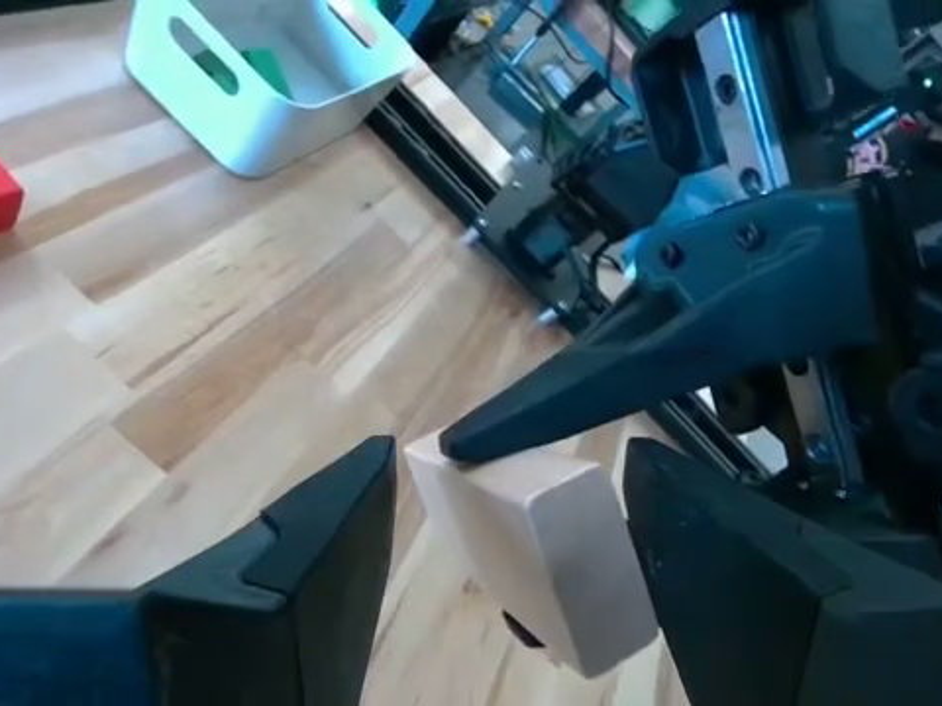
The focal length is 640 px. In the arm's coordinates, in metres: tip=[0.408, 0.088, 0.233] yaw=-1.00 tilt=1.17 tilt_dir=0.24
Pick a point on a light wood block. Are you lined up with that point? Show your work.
Light wood block: at (548, 540)
Where the gripper would land if lowered straight down: (521, 469)
Offset right in the image ~ -0.004 m
Offset up in the image ~ -0.018 m
Image right, in the arm's axes = (cos(yaw), sin(yaw)) = (cos(-1.00), sin(-1.00)) = (0.540, -0.841)
Image up, in the arm's axes = (-sin(yaw), cos(yaw)) = (0.841, 0.540)
Move = offset right * image right + offset up * image up = -0.004 * (0.540, -0.841) + (-0.018) * (0.841, 0.540) = (-0.017, -0.006) m
Target = tip + move = (0.408, 0.088) + (-0.017, -0.006) = (0.391, 0.082) m
Length of the move = sqrt((-0.017)**2 + (-0.006)**2) = 0.018 m
Lined up (within 0.02 m)? 0.018 < 0.02, so yes
